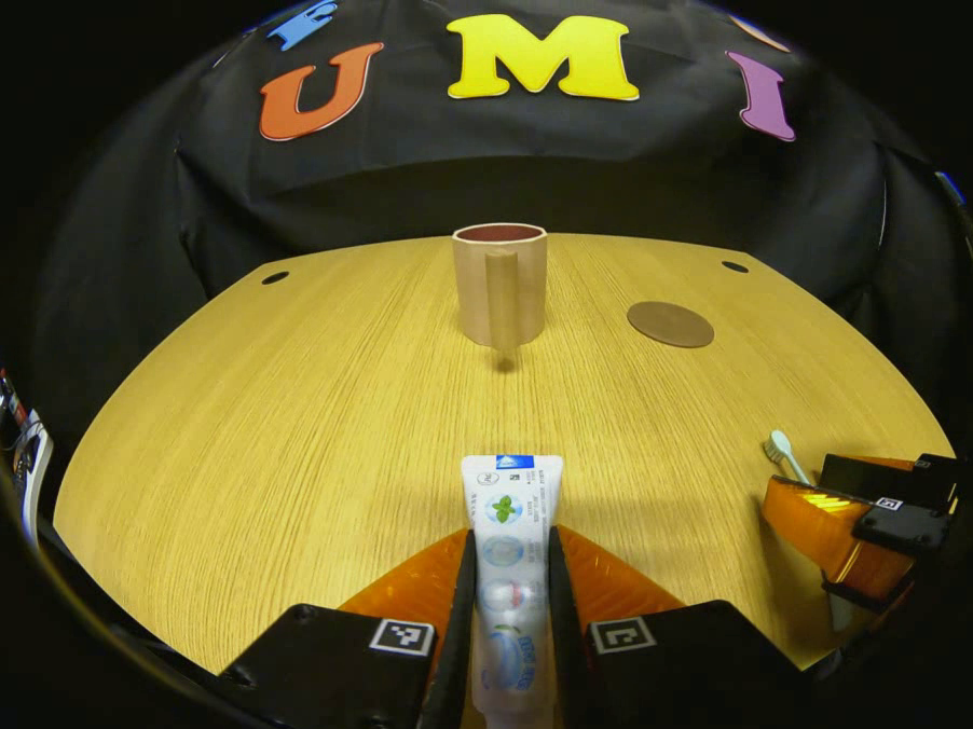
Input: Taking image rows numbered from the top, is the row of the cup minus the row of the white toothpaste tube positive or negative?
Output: negative
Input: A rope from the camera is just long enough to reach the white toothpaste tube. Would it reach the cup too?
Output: no
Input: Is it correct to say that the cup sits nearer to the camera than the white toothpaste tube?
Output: no
